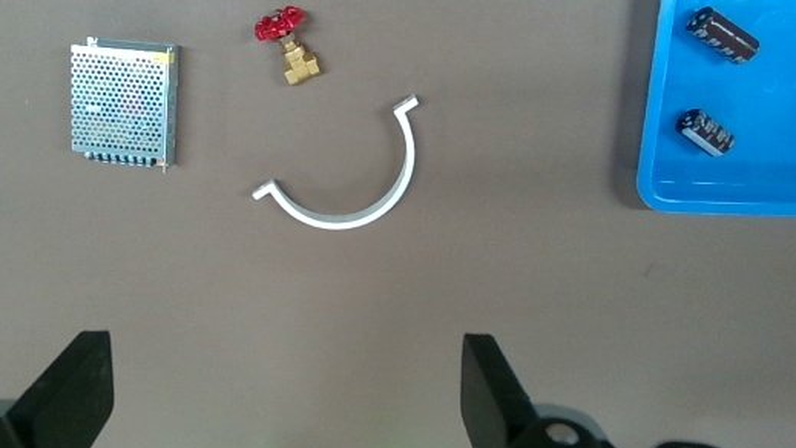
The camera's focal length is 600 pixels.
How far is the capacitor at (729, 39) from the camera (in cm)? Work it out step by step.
True size ~ 6.7 cm
Edge pixels: (694, 15), (752, 55)
Size in pixels = sqrt((752 - 694)**2 + (55 - 15)**2) = 70 px
Distance from the camera = focal length * true size / size in pixels = 600 * 6.7 / 70 = 57.4 cm
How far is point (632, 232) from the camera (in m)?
0.646
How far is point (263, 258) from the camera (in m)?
0.667
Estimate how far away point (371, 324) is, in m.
0.679
